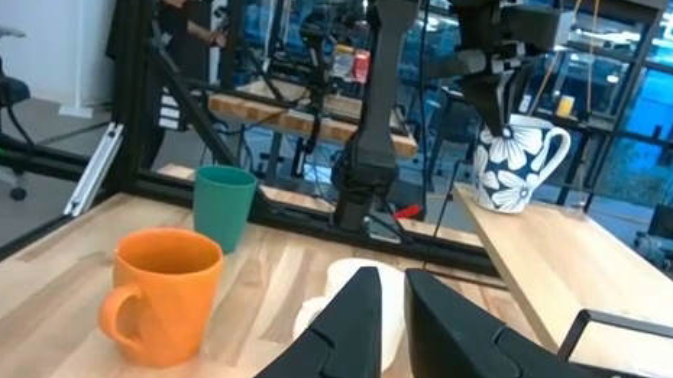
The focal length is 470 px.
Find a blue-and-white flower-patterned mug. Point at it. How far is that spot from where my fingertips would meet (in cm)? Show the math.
Where the fingertips would meet: at (403, 284), depth ≈ 10.9 cm
Blue-and-white flower-patterned mug: at (515, 164), depth ≈ 53.1 cm
Forward = object depth - fingertip depth = 53.1 - 10.9 = 42.2 cm
Right of the fingertips ≈ 16.8 cm
Down from the fingertips ≈ -6.4 cm
Distance = √(forward² + right² + down²) = √(42.2² + 16.8² + (-6.4)²) = 45.9 cm
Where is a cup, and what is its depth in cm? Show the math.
Position in the image: (155, 309)
Edge pixels: (140, 363), (177, 229)
Apparent span = √((177 - 140)² + (363 - 229)²) = 139 px
Real span ≈ 11.9 cm
Distance from the camera = focal length × real span / apparent span = 470 × 11.9 / 139 = 40.2 cm
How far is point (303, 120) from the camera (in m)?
1.723
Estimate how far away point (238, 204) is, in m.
0.593
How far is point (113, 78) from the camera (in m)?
0.678
